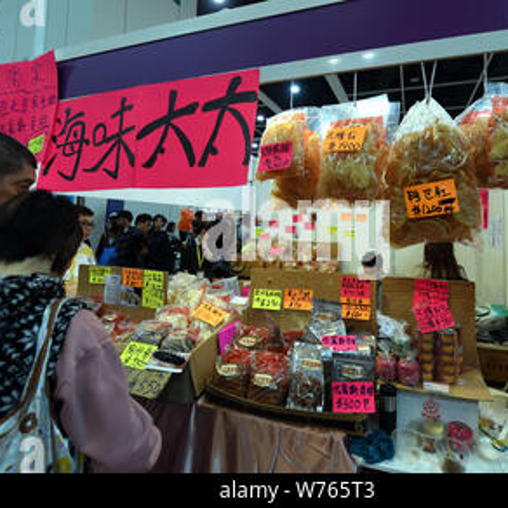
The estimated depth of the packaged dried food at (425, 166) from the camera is 1.18m.
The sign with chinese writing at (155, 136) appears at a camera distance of 1.32m.
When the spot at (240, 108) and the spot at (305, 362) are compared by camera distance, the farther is the spot at (305, 362).
